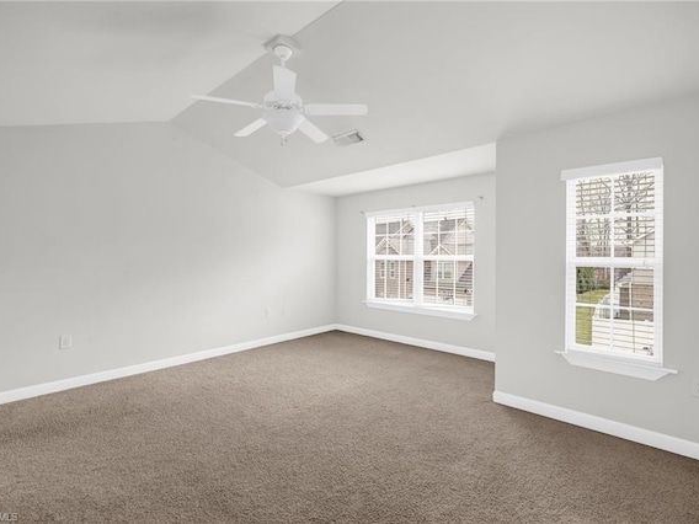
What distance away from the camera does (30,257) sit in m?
3.70

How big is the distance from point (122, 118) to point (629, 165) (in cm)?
459

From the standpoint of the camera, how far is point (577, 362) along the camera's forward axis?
2.94 metres

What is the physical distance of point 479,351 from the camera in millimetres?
4795

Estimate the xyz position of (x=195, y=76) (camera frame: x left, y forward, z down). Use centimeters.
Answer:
(124, 316, -149)

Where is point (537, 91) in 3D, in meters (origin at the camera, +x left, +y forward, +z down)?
(-1.33, 2.70, -1.20)

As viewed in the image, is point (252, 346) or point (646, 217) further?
point (252, 346)

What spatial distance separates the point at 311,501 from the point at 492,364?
308cm

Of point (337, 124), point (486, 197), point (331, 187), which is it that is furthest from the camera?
point (331, 187)

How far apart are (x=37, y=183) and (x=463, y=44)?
3.93m

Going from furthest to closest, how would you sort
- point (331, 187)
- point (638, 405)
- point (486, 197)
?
1. point (331, 187)
2. point (486, 197)
3. point (638, 405)

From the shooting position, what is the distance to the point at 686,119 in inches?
97.8

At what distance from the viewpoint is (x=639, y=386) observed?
8.75ft

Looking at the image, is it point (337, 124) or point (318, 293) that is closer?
point (337, 124)

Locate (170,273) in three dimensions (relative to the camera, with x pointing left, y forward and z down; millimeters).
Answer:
(2102, 4623, 137)

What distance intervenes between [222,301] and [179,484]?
3001mm

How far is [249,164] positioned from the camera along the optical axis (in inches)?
204

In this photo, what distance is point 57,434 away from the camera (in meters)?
2.93

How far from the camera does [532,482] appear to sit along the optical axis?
2221mm

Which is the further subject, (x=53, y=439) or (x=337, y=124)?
(x=337, y=124)

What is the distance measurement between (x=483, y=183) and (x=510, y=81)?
2.18 meters

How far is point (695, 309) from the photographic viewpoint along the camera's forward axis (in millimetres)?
2458

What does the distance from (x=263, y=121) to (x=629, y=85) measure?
7.84 feet
